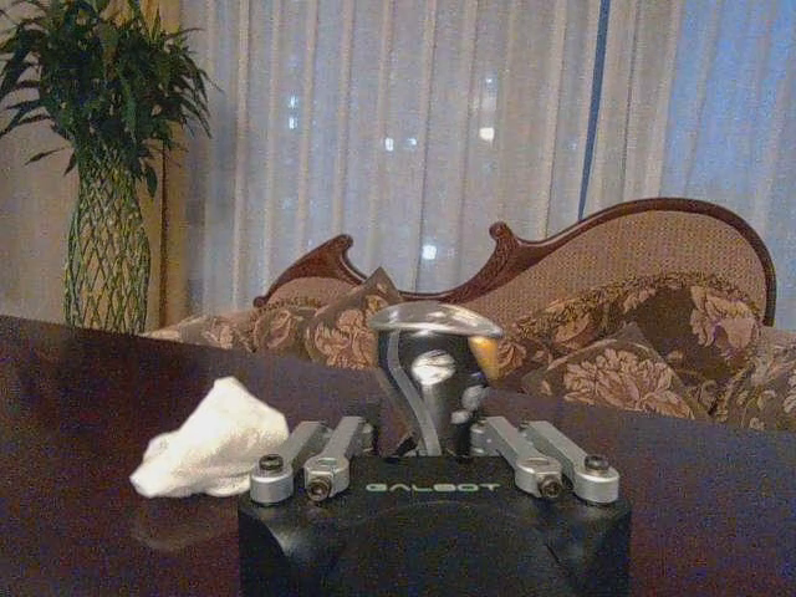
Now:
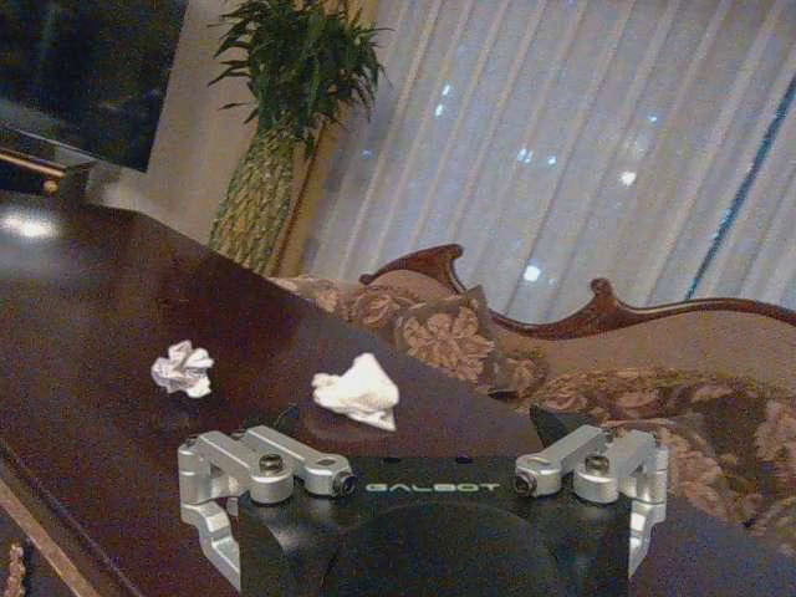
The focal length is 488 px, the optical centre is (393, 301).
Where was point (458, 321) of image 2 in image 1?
[369, 311]
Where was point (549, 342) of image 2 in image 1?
[468, 303]
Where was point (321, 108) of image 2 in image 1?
[148, 132]
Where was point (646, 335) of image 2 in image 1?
[557, 264]
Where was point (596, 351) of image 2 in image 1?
[516, 296]
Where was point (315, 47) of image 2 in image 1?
[117, 66]
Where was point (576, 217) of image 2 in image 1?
[453, 174]
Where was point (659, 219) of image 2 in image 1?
[530, 153]
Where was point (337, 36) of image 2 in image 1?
[140, 47]
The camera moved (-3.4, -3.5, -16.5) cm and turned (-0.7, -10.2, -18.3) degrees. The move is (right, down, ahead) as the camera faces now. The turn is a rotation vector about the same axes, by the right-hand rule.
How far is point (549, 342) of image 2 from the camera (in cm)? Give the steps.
Match in image 1: (468, 303)
Lens distortion: small
With the camera's turn undone = (468, 303) rotated by (0.7, 10.2, 18.3) degrees = (555, 336)
Shift in x = 555 - 549 = 6 px, too small to triangulate
Depth by eye ≈ 176.8 cm
